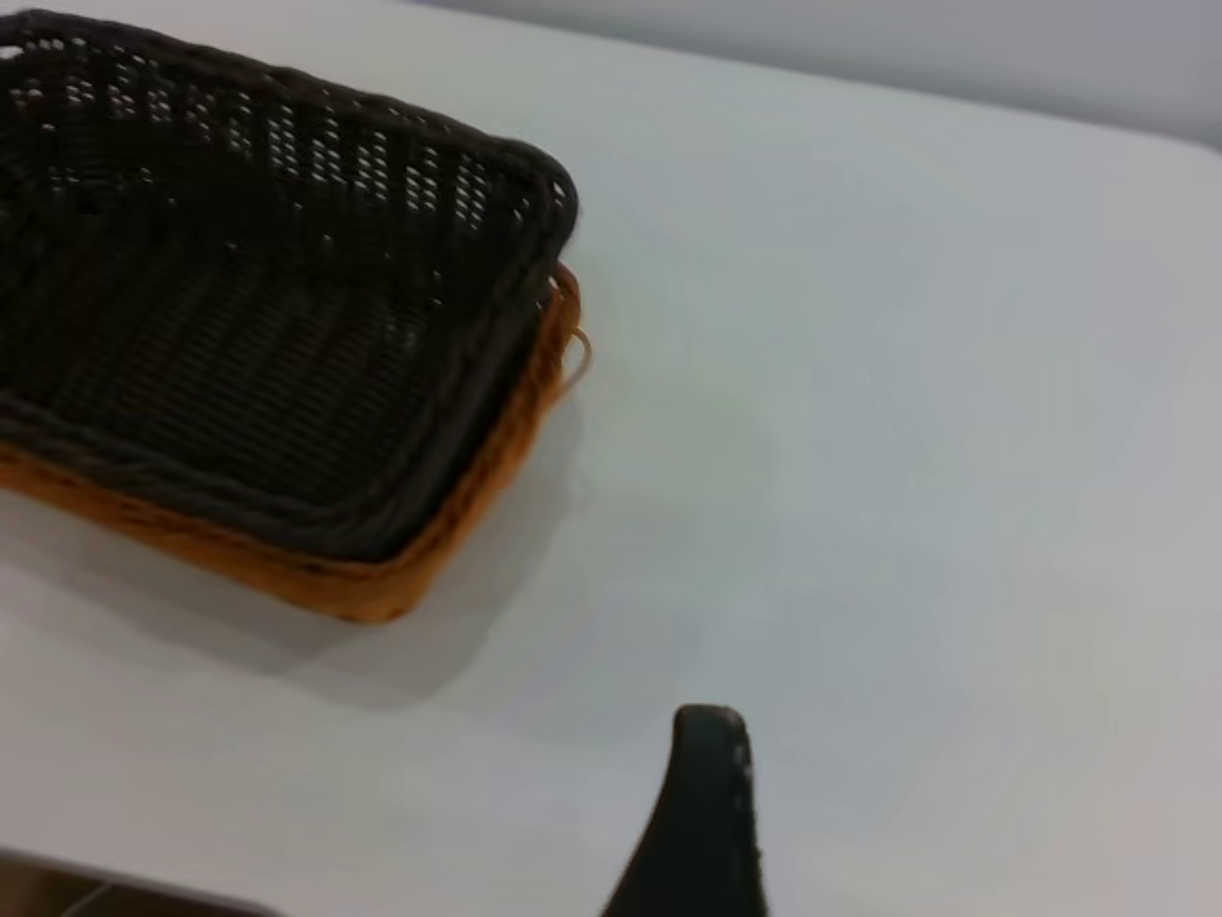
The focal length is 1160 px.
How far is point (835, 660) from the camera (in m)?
0.527
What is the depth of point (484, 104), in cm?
71.8
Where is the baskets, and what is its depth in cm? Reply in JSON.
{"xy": [251, 383], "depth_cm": 58.0}
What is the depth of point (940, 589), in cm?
55.3
